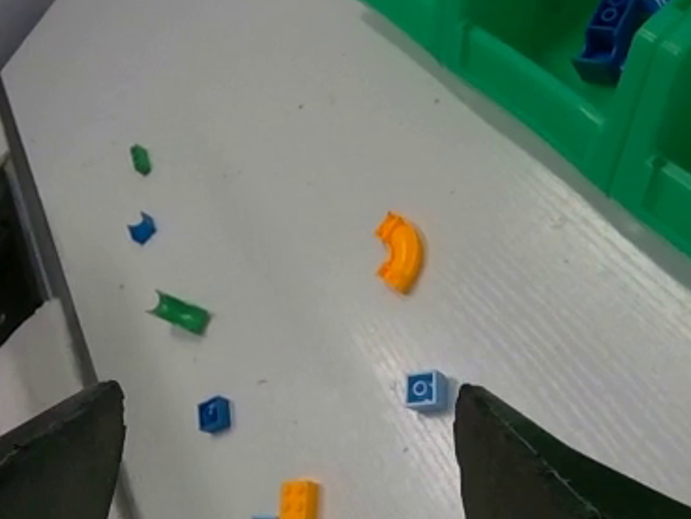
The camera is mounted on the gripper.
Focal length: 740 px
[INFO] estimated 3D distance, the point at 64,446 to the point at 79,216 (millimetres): 501
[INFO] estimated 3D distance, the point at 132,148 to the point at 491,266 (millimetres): 317
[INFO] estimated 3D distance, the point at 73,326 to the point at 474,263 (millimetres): 313
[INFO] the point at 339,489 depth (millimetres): 347
